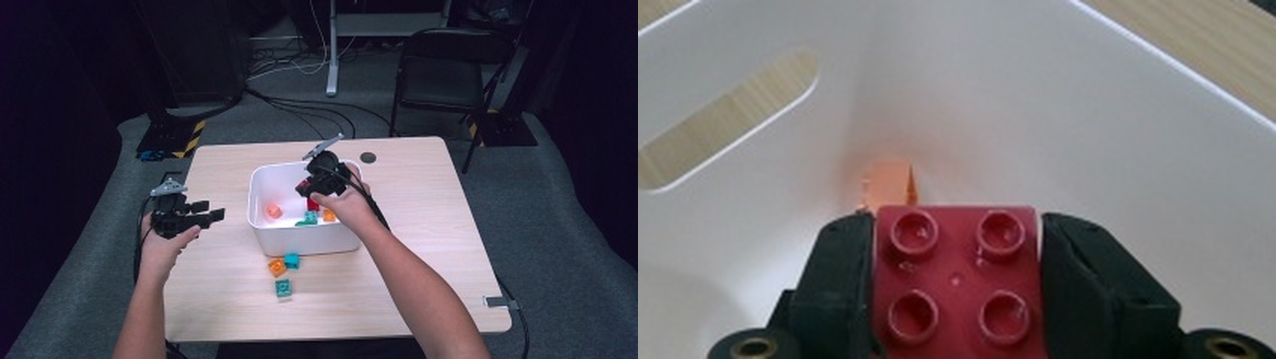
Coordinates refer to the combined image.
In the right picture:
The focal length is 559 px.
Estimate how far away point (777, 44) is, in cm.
20.2
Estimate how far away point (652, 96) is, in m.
0.181
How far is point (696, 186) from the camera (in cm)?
21.9
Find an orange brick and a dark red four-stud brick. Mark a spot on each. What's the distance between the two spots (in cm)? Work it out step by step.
Orange brick: pixel (888, 186), depth ~ 26.8 cm
Dark red four-stud brick: pixel (957, 288), depth ~ 10.1 cm
Offset in the image plane ~ 3.4 cm
Depth offset = 26.8 - 10.1 = 16.7 cm
Distance = sqrt(offset in the image plane**2 + depth offset**2) = sqrt(3.4**2 + 16.7**2) = 17.0 cm
